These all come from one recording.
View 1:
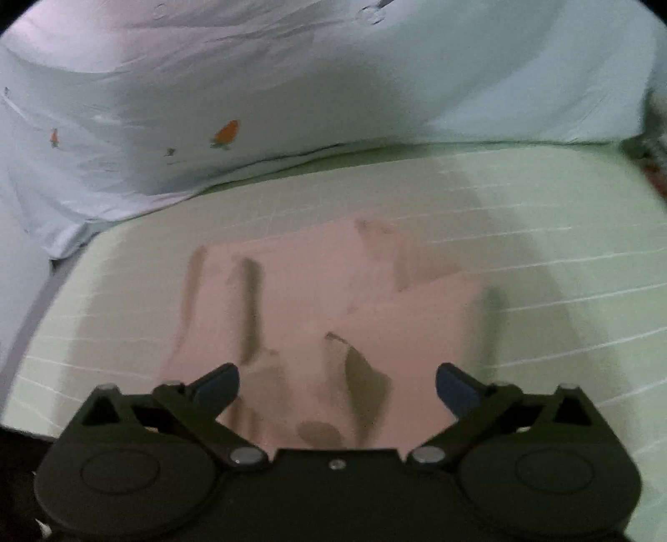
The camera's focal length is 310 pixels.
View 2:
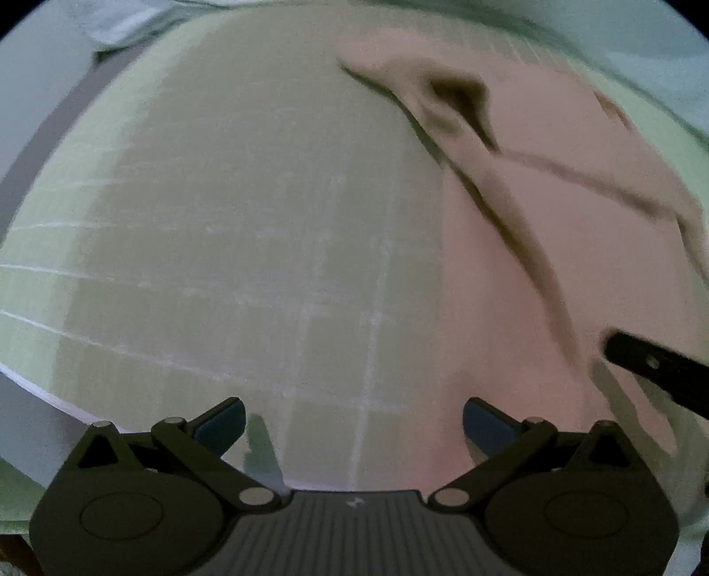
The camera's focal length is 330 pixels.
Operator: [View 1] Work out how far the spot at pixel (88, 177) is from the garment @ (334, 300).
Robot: ~26 inches
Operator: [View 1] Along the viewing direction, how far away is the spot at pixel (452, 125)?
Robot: ~15 inches
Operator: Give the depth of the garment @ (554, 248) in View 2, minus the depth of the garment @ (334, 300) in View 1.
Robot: -4 inches
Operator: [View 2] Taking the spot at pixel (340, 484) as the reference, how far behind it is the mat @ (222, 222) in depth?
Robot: ~2 inches
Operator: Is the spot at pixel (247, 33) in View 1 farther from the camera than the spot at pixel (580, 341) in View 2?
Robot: yes
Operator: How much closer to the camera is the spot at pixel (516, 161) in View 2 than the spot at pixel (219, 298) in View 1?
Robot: 5 inches
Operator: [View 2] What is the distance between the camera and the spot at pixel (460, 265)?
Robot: ~7 inches
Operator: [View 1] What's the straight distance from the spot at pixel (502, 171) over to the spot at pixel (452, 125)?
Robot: ~4 inches
